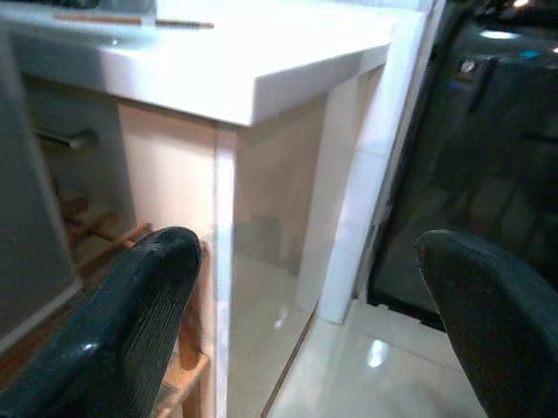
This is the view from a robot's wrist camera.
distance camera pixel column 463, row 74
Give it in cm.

84.3 cm

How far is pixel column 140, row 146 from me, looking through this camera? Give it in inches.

13.2 in

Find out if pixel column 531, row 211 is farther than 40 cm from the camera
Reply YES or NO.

YES

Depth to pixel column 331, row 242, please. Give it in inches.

36.0 in

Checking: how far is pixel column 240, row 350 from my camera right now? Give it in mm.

491 mm

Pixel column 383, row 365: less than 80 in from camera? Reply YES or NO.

YES

